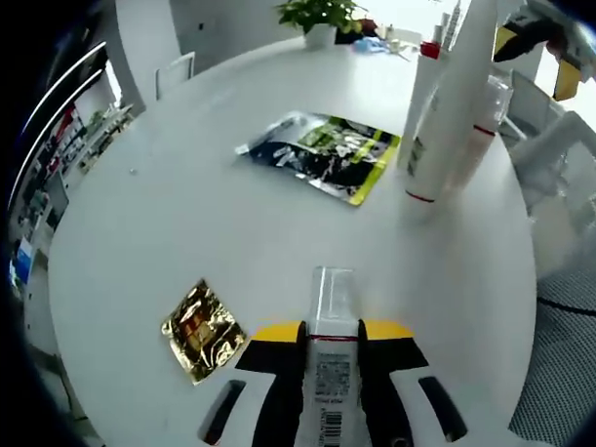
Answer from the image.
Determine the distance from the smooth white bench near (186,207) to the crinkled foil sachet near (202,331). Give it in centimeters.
12.9 centimeters
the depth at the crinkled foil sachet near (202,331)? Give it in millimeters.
128 millimeters
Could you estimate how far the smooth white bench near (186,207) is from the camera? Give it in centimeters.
20.0 centimeters
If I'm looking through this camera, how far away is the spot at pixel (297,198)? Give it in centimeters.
18.0 centimeters
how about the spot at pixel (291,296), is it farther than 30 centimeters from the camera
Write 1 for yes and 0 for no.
0
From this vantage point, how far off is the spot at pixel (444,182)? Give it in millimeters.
104 millimeters
